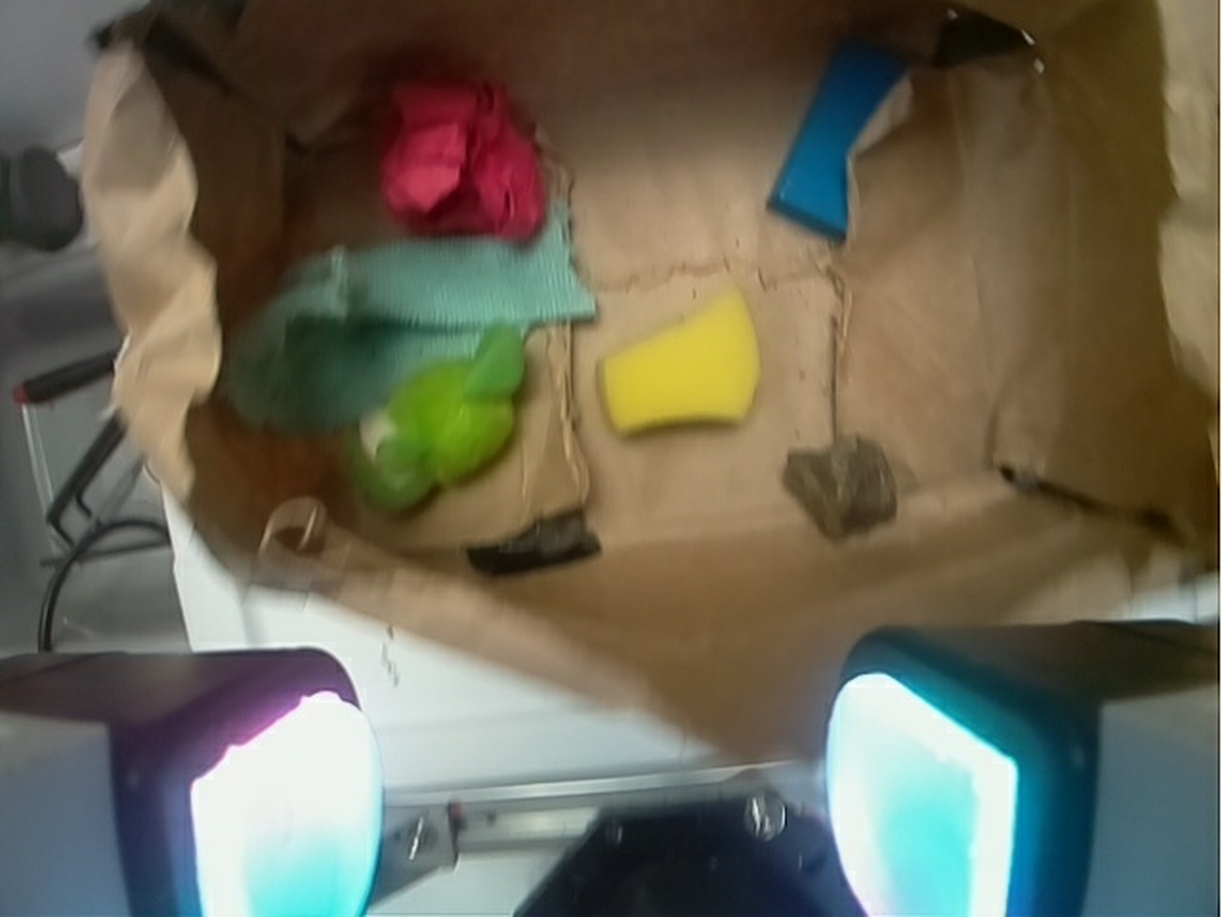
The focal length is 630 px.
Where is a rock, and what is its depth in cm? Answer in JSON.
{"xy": [842, 486], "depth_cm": 21.8}
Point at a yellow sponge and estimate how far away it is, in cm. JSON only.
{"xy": [682, 365], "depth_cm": 21.5}
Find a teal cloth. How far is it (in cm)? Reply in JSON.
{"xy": [422, 306], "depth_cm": 23.1}
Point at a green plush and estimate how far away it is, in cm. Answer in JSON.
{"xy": [442, 426], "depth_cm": 21.0}
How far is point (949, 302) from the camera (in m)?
0.229
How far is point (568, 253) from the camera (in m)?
0.226
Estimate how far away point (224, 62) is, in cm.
16.2
